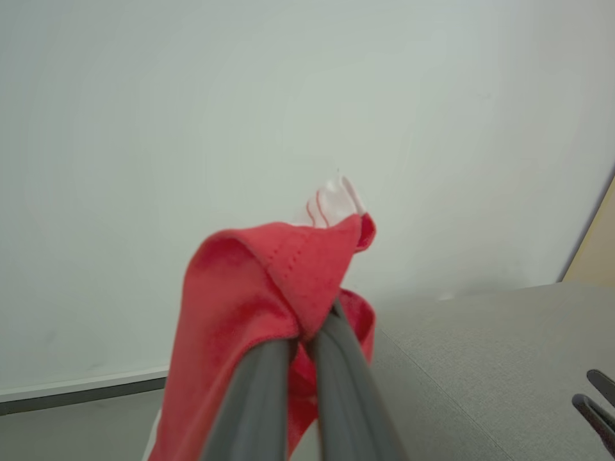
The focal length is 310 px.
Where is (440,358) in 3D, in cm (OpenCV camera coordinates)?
(24.6, 23.8, 57.3)

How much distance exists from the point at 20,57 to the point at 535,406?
0.98m

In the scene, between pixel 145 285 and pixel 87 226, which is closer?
pixel 87 226

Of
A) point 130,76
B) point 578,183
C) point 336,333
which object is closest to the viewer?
point 336,333

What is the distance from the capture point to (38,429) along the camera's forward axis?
601mm

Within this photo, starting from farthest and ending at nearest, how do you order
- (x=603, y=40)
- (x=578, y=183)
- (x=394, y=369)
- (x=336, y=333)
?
(x=578, y=183) > (x=603, y=40) > (x=394, y=369) > (x=336, y=333)

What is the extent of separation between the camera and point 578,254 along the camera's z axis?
4.906 ft

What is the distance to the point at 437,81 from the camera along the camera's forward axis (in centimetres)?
81.9

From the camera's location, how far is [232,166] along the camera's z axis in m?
0.66

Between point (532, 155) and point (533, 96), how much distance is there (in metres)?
0.21

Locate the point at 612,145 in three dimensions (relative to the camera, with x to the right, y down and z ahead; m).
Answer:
(1.305, -0.367, 1.345)

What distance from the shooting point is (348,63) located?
0.70 m

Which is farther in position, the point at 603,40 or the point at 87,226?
the point at 603,40

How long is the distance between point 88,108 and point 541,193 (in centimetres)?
146.0

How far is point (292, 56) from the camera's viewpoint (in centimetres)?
64.0

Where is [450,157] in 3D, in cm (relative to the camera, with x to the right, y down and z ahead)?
(41.7, -21.4, 93.2)

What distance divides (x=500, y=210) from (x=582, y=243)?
729 millimetres

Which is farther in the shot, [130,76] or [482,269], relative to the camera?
[482,269]

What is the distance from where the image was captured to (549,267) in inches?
58.75

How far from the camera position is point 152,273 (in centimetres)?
66.3

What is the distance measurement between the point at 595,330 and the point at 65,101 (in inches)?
46.49

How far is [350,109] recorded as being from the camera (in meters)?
0.74

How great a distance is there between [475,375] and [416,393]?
0.11 m
